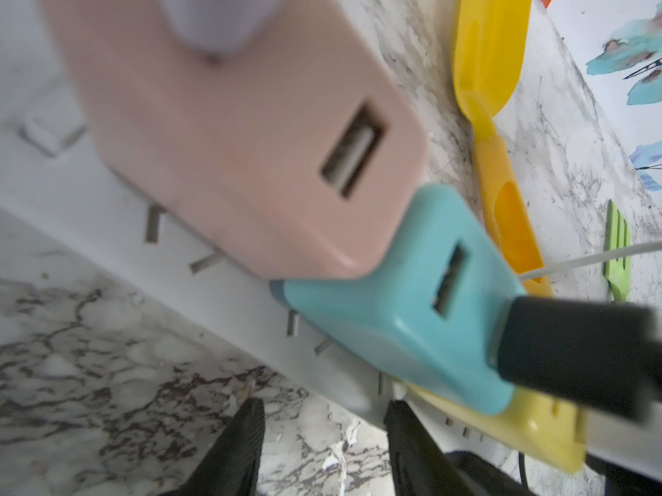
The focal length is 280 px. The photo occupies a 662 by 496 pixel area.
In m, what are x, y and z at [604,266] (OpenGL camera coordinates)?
(0.296, -0.019, -0.311)

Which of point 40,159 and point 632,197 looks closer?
point 40,159

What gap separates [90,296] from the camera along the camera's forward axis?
0.075 m

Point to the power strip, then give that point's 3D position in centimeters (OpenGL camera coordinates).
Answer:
(50, 180), at (-7.3, 1.6, -7.0)

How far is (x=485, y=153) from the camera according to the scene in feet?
0.540

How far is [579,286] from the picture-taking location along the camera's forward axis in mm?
271

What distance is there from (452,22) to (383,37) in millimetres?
63

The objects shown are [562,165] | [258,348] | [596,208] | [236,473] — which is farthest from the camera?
[596,208]

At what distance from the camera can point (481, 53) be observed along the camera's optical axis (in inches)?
6.52

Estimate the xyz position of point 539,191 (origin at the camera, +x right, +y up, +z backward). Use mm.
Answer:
(168, 43, -232)

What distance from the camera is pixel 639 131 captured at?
36.6cm

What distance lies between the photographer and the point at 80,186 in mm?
73

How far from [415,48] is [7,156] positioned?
17.1cm

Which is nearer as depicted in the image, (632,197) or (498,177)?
(498,177)

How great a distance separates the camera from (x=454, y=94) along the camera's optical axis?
0.558ft

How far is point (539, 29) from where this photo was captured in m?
0.245

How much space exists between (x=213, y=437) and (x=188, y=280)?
50 mm
